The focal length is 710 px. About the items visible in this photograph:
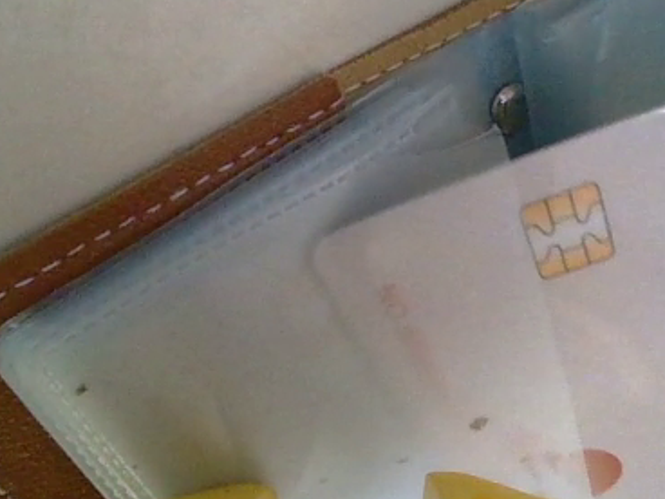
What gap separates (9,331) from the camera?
74 mm

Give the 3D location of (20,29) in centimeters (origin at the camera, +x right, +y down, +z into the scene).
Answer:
(-2.9, -2.0, 6.5)

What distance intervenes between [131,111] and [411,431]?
55mm

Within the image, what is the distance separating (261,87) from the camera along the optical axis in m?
0.080

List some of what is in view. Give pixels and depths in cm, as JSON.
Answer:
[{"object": "soft card holder", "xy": [91, 281], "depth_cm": 7.6}]

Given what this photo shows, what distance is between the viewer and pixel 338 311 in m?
0.084

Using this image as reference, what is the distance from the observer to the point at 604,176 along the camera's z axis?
0.265 ft

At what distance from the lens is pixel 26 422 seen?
7.9 centimetres

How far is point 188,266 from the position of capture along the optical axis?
0.078 metres

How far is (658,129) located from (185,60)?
51mm

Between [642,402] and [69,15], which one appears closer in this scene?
[69,15]

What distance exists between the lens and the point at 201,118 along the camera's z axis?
78mm

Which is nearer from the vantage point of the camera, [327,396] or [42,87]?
[42,87]

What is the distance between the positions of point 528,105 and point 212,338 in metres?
0.050

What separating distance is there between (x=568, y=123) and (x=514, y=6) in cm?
1.7

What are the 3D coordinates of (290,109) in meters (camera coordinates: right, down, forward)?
(-0.005, -0.016, 0.081)

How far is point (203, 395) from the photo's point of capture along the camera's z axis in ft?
0.272
